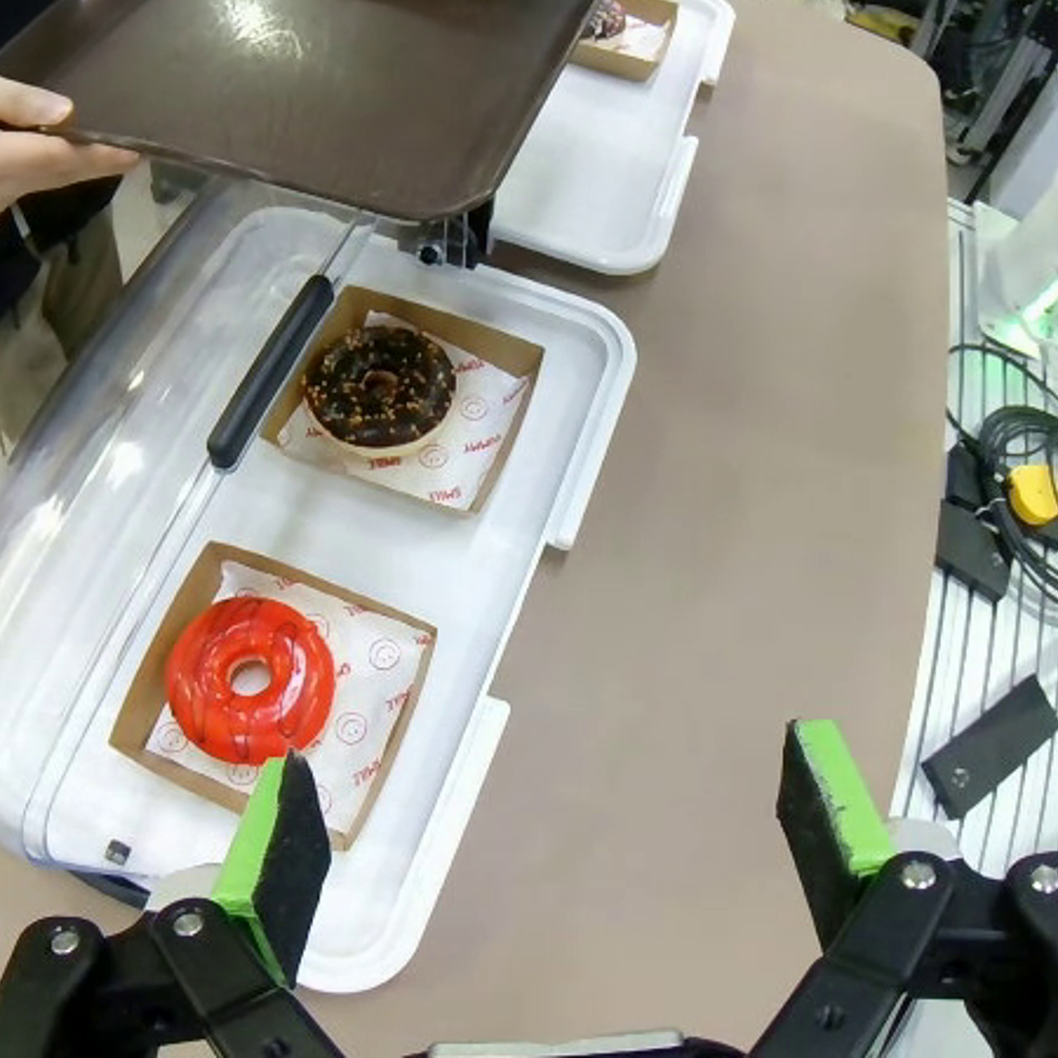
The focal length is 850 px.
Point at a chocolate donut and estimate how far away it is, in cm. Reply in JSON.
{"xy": [377, 389], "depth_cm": 51.8}
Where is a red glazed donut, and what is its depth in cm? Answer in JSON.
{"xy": [236, 727], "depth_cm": 41.9}
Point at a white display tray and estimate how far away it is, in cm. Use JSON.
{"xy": [593, 189], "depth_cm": 67.1}
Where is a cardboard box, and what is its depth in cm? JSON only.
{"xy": [201, 586], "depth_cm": 46.4}
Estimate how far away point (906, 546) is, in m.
0.59
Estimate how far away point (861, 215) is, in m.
0.76
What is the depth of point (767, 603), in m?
0.55
